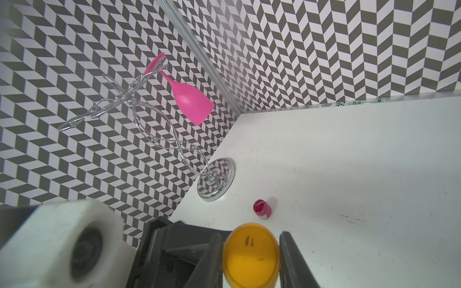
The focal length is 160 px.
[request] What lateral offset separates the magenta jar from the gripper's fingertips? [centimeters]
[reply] 4 cm to the right.
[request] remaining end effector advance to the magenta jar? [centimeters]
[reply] Approximately 21 cm.
